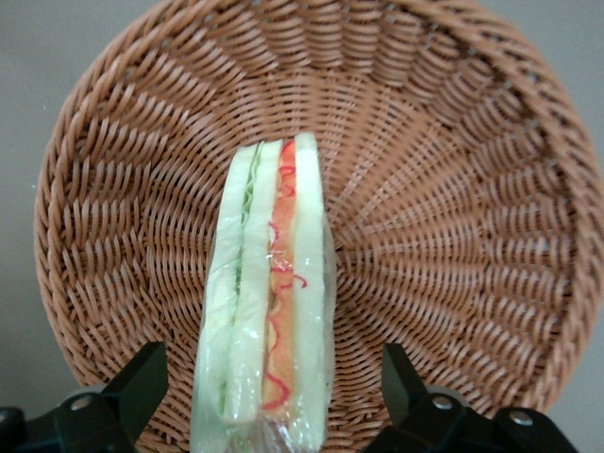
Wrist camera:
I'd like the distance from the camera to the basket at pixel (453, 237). Depth: 0.216 metres.
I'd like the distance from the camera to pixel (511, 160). Depth: 0.189 metres.
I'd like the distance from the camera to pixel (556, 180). Depth: 0.173 metres.
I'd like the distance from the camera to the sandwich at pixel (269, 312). Depth: 0.142 metres.
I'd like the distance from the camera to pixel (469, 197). Depth: 0.215 metres.
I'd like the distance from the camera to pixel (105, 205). Depth: 0.212 metres.
